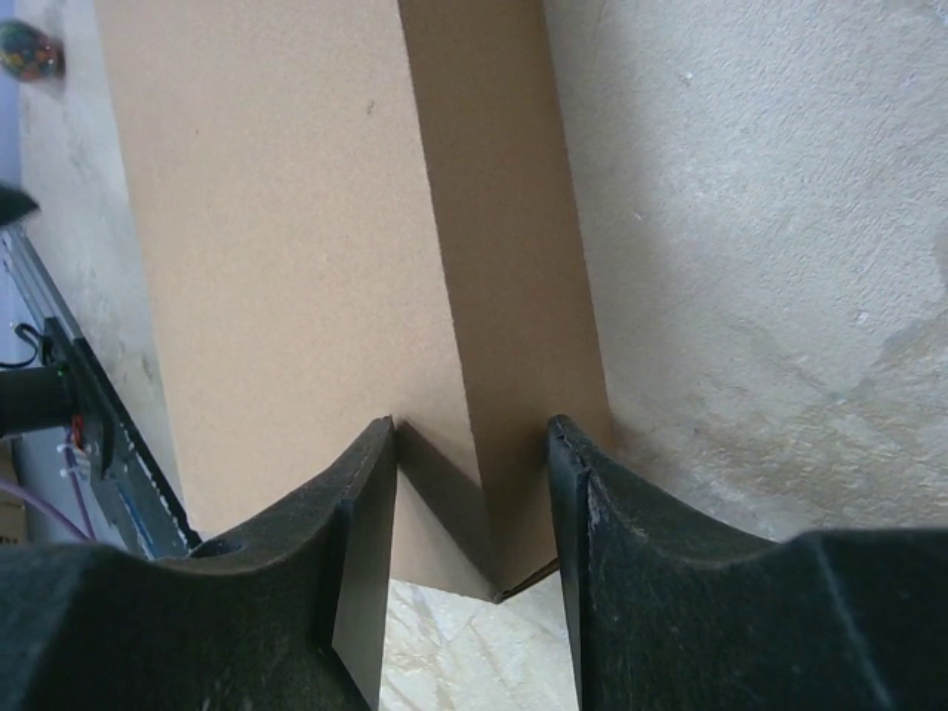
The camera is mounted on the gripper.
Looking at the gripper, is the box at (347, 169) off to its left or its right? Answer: left
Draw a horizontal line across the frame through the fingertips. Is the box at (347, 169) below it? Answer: no
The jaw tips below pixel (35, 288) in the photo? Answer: yes
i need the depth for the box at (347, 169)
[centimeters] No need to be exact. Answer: around 14 cm
